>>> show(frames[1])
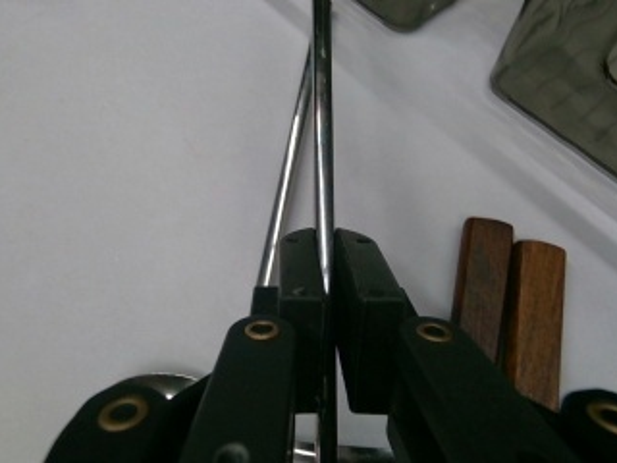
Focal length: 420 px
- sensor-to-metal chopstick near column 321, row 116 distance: 10 cm
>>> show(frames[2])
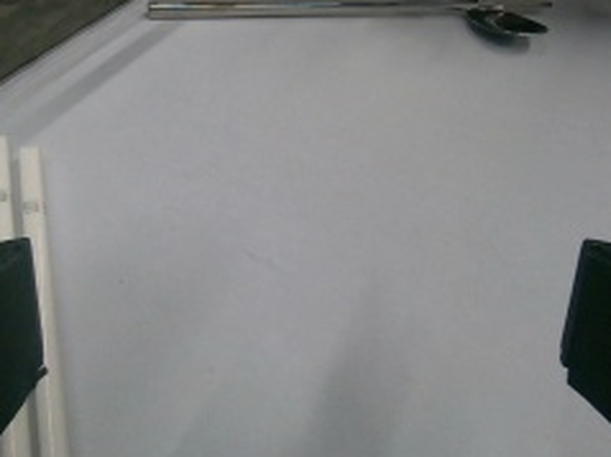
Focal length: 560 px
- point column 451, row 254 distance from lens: 20 cm
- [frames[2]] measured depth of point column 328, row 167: 22 cm
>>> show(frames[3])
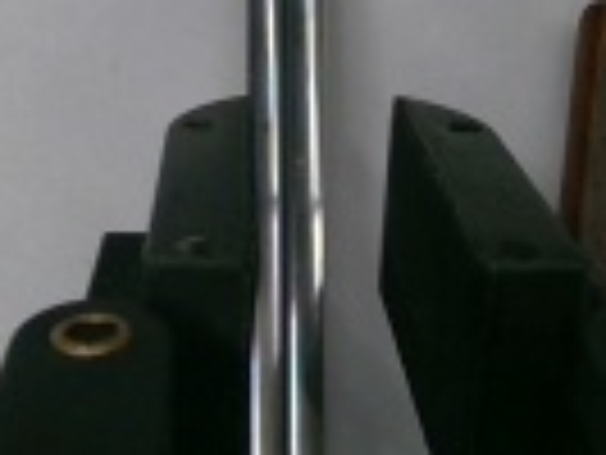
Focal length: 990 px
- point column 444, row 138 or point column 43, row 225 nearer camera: Point column 444, row 138
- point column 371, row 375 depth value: 11 cm
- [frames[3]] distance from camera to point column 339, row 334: 11 cm
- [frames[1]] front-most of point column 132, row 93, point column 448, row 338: Point column 448, row 338
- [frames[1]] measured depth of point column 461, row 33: 19 cm
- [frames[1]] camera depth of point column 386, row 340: 7 cm
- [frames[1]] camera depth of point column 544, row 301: 14 cm
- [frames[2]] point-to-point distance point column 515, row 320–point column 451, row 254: 3 cm
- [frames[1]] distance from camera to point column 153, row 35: 20 cm
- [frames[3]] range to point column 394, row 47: 14 cm
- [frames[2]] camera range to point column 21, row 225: 17 cm
